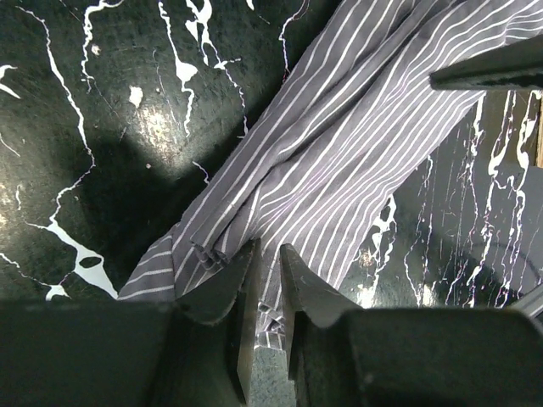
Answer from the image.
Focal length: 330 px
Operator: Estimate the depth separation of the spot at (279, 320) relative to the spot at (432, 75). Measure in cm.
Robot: About 4 centimeters
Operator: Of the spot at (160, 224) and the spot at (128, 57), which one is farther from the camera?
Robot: The spot at (160, 224)
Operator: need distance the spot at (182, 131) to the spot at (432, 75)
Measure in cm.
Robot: About 10 centimeters
